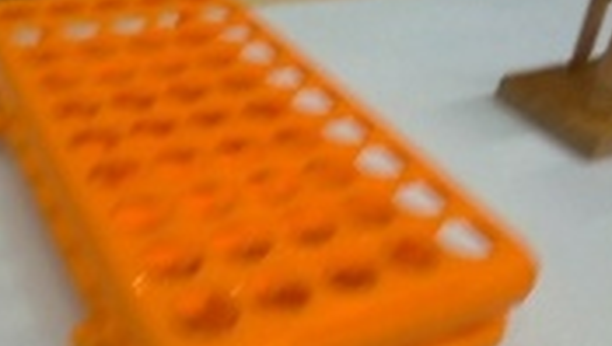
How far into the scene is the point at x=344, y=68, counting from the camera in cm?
44 cm
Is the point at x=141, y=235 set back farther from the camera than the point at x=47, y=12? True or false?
False
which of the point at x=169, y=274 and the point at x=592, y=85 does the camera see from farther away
The point at x=592, y=85
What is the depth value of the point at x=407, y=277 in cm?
22 cm
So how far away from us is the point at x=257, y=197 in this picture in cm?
24 cm
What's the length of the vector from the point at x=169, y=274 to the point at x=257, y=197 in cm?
4 cm
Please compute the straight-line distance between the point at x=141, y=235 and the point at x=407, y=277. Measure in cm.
8 cm
